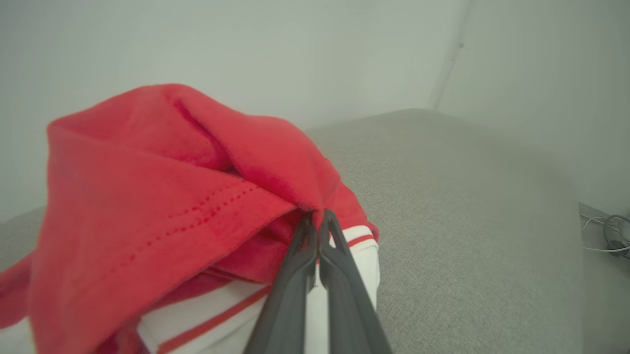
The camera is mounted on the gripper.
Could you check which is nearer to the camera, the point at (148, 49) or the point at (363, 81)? the point at (148, 49)
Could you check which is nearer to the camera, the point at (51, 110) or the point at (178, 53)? the point at (51, 110)
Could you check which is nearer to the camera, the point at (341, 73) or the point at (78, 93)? the point at (78, 93)
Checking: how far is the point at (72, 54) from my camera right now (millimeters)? 313 mm
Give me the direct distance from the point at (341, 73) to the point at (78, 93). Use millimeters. 566 mm
